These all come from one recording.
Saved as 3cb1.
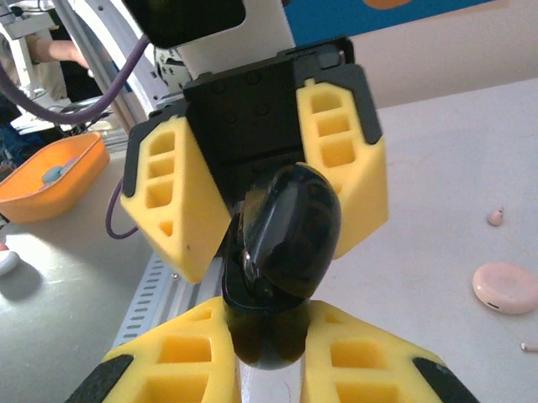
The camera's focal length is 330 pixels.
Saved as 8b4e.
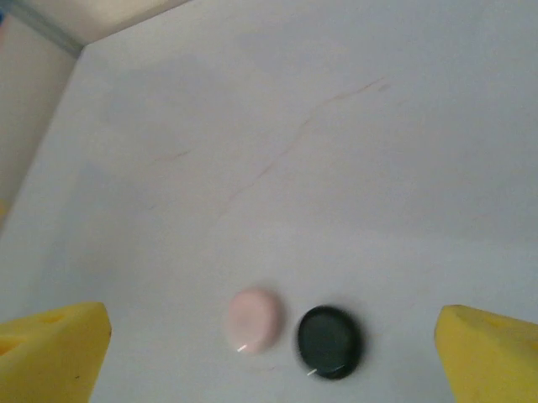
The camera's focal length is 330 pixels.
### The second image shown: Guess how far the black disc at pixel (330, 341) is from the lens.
22.4 centimetres

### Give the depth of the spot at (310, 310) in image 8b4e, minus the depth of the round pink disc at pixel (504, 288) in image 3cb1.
-4.1 centimetres

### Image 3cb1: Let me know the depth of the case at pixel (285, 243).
6.5 centimetres

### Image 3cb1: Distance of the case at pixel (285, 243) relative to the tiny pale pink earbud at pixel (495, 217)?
38.0 centimetres

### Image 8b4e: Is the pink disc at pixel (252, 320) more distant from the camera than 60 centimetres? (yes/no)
no

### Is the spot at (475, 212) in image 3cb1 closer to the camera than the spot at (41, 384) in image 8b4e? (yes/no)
no

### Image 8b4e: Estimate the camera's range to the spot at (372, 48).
31.2 centimetres

